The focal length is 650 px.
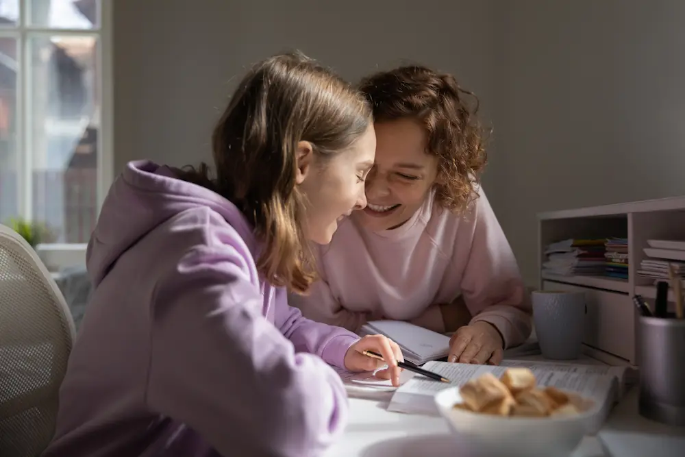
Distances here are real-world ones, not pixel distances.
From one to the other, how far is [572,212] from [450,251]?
0.26 meters

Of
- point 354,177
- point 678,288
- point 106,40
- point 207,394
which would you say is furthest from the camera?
point 106,40

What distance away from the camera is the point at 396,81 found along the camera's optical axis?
1.30m

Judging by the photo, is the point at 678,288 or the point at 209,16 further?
the point at 209,16

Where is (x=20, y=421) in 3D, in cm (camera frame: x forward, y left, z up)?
(90, 45, -27)

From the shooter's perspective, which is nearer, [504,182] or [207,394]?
[207,394]

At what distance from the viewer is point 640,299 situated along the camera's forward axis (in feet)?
2.73

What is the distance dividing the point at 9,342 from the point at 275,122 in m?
0.48

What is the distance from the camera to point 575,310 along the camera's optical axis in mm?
1153

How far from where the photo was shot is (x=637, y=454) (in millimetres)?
631

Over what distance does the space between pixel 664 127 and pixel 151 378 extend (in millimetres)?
1305

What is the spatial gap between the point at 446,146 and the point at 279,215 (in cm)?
57

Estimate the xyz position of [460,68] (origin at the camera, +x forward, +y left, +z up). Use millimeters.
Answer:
(2277, -417, 565)

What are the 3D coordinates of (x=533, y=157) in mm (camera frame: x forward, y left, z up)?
(2066, -610, 228)

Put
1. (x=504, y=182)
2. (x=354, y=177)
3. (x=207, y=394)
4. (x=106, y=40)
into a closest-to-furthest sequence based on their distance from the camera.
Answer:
(x=207, y=394)
(x=354, y=177)
(x=504, y=182)
(x=106, y=40)

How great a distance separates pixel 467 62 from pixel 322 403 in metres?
1.88

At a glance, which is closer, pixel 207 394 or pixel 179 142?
pixel 207 394

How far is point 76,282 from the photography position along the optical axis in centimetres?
230

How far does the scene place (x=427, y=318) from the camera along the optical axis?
1441mm

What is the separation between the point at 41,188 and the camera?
9.51ft

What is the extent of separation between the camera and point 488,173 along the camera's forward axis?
2.24m

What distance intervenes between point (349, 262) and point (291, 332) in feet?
1.13

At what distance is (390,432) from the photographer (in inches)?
28.1
